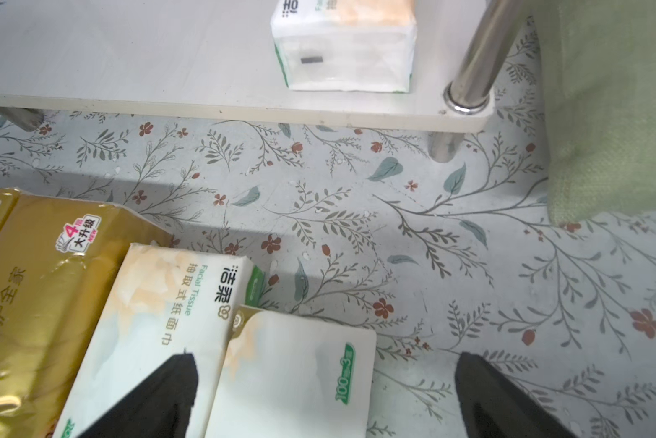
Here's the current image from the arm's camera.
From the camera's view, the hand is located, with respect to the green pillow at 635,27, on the left.
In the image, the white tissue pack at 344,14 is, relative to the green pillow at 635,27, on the left.
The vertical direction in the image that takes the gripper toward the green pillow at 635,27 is up.
